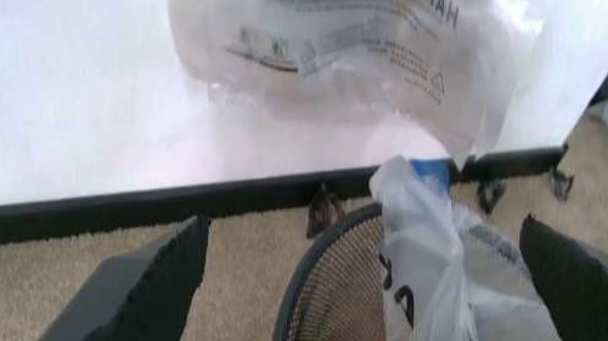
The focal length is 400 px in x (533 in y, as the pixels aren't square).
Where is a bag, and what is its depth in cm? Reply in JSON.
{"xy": [415, 26], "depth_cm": 39.6}
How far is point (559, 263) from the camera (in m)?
0.106
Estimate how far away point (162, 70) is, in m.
0.421
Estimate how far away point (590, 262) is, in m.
0.096
